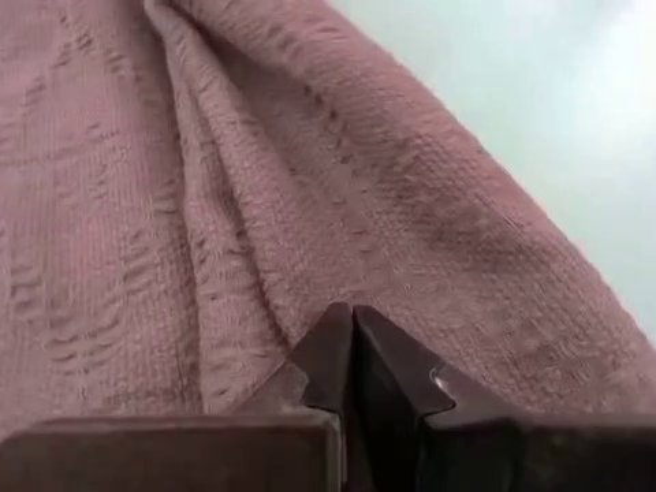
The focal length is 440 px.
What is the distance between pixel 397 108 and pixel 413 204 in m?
0.024

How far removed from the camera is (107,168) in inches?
5.03

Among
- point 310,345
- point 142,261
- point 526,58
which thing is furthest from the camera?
point 526,58

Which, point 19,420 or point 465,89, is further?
point 465,89

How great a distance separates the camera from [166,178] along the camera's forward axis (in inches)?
5.02

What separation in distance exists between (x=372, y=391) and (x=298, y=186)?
5.9 centimetres

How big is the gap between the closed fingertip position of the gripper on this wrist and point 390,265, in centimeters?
1.8

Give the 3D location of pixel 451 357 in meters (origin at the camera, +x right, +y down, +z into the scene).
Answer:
(0.028, 0.025, 0.102)

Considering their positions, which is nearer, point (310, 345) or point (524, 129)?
point (310, 345)

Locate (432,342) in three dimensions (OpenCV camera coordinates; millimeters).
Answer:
(24, 22, 103)

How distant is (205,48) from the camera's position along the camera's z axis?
13.3 cm

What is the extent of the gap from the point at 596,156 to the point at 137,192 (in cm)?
14.2

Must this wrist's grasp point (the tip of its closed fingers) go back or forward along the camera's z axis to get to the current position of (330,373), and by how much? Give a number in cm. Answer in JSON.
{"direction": "back", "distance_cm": 4.0}

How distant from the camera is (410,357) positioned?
77 mm

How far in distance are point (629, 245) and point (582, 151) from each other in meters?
0.035

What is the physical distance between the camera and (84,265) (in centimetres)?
11.6

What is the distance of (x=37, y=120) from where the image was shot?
0.436 feet

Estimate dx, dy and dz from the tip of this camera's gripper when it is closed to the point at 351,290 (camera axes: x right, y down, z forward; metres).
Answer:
(0.000, -0.009, -0.001)

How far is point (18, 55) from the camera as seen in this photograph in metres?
0.143

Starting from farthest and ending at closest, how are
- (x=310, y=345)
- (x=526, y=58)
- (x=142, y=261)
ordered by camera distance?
(x=526, y=58) > (x=142, y=261) > (x=310, y=345)

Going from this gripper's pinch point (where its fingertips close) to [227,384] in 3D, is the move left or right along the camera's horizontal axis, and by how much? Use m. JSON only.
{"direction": "left", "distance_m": 0.029}

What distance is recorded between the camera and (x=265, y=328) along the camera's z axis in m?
0.105

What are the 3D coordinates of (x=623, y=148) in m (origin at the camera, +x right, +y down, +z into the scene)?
(0.095, -0.032, 0.146)

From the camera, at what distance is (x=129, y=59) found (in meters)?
0.143

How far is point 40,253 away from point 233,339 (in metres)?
0.061

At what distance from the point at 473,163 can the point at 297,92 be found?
2.06 inches
